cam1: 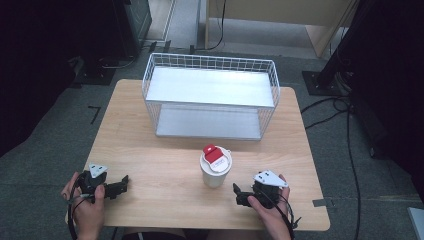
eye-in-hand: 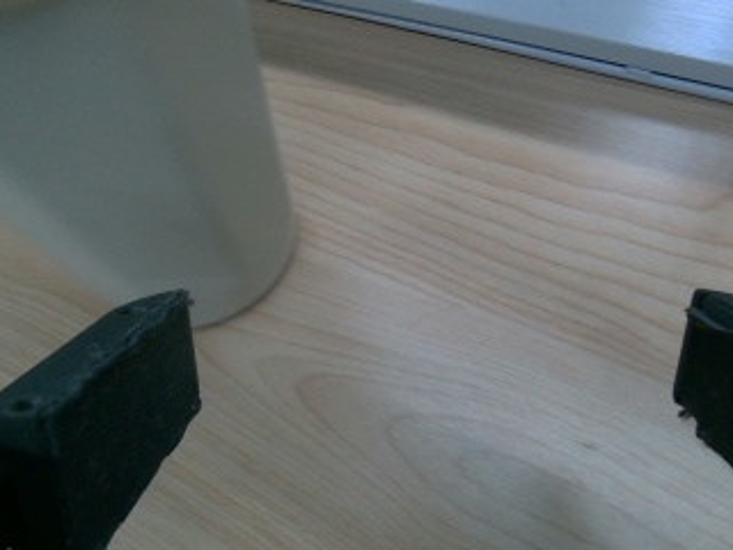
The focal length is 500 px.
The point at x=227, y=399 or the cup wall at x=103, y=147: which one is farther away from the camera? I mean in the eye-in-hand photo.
The point at x=227, y=399
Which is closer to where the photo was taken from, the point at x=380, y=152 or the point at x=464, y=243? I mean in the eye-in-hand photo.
The point at x=464, y=243
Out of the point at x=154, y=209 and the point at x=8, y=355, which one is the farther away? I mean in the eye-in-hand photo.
The point at x=8, y=355
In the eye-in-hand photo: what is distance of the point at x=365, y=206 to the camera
~18.8cm
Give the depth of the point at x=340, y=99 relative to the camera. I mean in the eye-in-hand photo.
~22.6cm
